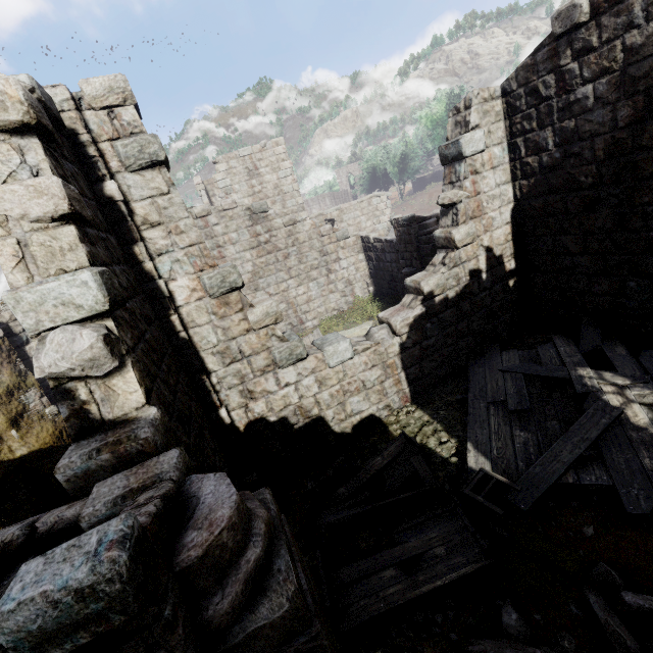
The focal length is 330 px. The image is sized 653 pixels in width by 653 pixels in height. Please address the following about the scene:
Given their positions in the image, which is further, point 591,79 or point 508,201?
point 508,201

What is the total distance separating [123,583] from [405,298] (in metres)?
7.93

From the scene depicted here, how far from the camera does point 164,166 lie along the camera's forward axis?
18.4 ft

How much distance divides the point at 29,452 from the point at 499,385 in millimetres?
13319

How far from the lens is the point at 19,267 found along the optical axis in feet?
10.1

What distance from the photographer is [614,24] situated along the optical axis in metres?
5.52

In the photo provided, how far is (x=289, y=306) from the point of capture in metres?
16.3

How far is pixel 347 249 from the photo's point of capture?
16.9 m

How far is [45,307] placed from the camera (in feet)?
9.82

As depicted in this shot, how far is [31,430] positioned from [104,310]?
1023cm

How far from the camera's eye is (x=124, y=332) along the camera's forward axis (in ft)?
11.6

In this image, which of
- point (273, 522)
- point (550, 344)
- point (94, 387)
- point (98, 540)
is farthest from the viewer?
point (550, 344)

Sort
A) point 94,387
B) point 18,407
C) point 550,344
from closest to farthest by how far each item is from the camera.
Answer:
point 94,387 → point 550,344 → point 18,407

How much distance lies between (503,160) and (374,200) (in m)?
14.7

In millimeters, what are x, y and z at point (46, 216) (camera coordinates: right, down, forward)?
(-2771, -1085, 3230)

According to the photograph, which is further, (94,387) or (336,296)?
(336,296)

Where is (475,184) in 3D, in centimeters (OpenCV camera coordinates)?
(360, -343, 786)

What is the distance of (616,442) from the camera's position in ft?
16.8

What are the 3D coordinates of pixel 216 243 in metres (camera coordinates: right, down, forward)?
(-4.91, -3.72, 14.61)

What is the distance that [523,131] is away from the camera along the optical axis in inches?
296

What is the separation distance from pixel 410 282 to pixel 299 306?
8.96 m

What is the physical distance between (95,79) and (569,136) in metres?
8.77

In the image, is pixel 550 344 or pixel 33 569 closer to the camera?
pixel 33 569
